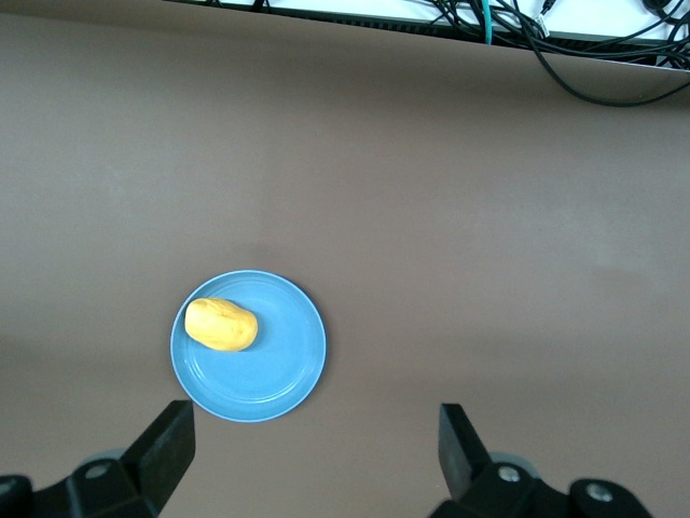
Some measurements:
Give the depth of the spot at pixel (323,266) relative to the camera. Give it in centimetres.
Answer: 56
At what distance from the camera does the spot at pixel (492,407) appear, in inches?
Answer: 23
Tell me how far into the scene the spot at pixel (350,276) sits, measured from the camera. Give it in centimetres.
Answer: 56
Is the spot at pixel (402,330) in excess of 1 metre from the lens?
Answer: nope
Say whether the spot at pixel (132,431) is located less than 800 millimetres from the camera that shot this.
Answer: yep
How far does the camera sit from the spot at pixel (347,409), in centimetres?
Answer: 57
